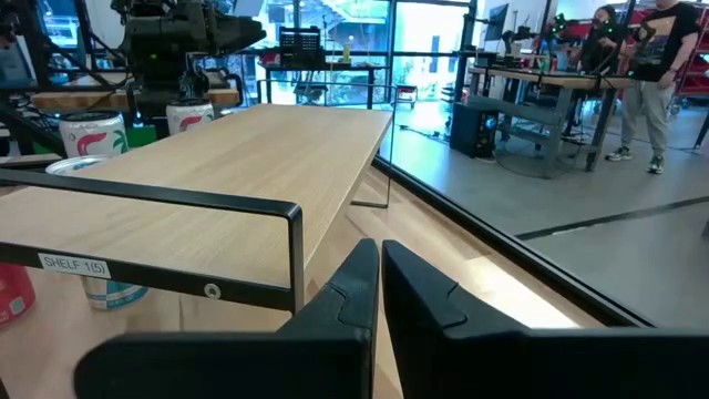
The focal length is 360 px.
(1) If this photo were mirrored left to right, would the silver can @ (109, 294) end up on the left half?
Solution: no
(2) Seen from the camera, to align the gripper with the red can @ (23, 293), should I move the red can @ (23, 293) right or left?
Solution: right
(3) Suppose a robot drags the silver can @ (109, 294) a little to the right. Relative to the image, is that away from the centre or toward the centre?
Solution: toward the centre
